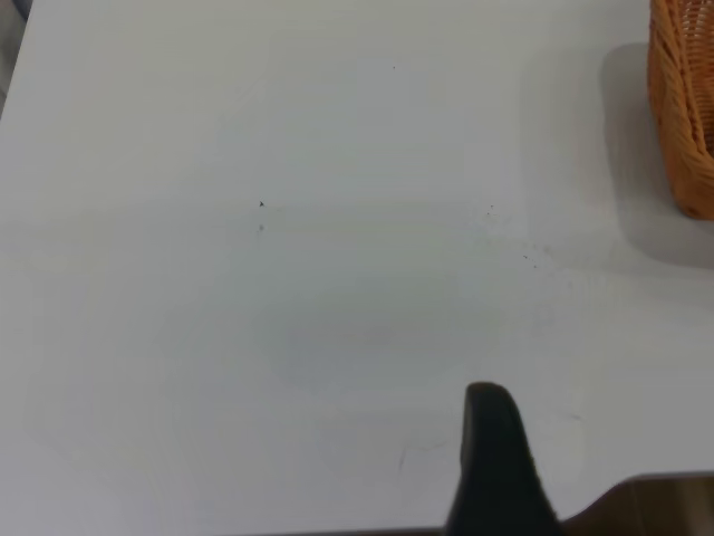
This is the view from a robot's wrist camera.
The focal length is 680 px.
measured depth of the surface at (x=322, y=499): 41.2 centimetres
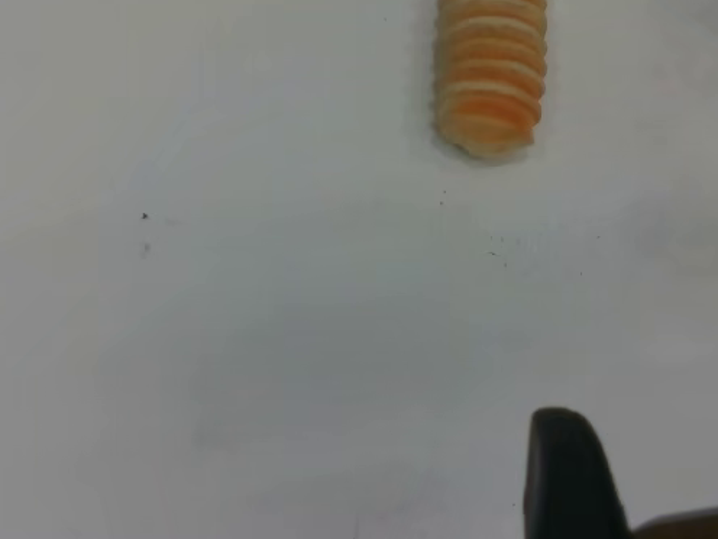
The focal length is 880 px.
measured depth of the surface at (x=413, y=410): 44.4 centimetres
